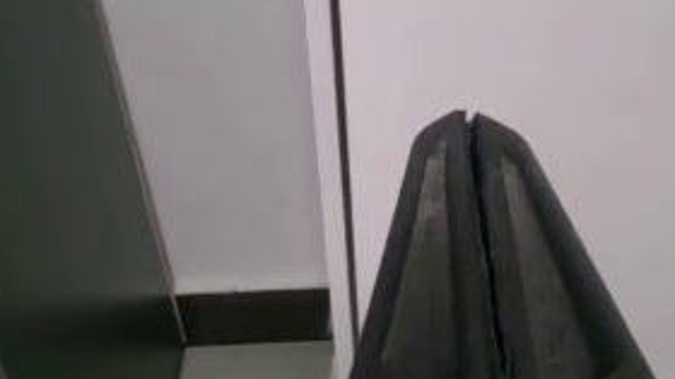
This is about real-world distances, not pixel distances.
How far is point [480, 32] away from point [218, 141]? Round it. About 0.41 m.
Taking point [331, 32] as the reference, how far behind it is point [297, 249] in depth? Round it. About 0.46 m.
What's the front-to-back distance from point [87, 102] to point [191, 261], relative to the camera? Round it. About 0.20 m.
